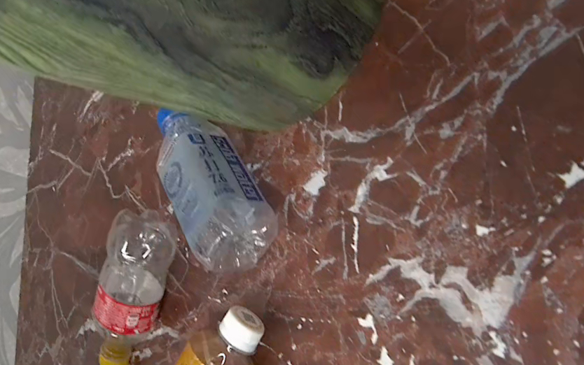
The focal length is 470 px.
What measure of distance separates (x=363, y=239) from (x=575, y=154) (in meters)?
0.124

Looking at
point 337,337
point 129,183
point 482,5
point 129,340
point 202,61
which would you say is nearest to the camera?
point 202,61

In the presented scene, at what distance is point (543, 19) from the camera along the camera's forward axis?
0.929 ft

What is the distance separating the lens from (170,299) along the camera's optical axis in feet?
1.445

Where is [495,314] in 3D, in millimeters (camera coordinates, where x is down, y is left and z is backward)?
(68, -107, -273)

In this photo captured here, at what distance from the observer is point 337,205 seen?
343 mm

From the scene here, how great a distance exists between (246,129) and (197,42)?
133mm

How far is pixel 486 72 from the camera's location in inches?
11.67

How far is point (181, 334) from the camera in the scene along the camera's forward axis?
425 millimetres

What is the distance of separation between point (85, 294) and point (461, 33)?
473 mm

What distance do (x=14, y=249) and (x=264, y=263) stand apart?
56.9cm

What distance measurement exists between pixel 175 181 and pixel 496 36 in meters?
0.238

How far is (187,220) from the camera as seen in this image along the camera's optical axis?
356mm

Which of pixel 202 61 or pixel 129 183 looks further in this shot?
pixel 129 183

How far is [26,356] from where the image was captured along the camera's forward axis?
24.10 inches

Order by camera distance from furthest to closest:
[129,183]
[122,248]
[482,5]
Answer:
[129,183] > [122,248] > [482,5]

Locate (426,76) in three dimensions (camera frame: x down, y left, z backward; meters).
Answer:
(-0.062, -0.082, -0.319)

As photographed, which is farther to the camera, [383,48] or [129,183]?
[129,183]

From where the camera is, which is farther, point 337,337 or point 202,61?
point 337,337

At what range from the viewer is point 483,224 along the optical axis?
28.4 centimetres

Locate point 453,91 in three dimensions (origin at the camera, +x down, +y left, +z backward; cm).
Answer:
(-5.1, -9.5, -30.7)

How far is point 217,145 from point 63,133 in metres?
0.372

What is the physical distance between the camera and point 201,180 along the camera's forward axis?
0.350 meters
